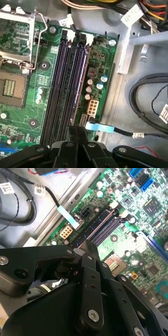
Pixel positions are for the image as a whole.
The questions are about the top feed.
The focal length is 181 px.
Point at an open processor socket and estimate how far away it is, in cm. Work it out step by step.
Position in the image: (11, 85)
Opposite edges: (6, 104), (12, 72)
Size in pixels = √((12 - 6)² + (104 - 72)²) = 33 px
Actual size ≈ 4.0 cm
Distance from the camera = focal length · actual size / size in pixels = 181 · 4.0 / 33 = 21.9 cm
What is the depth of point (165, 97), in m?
0.233
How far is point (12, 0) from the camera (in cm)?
16.7
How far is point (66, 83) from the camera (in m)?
0.215
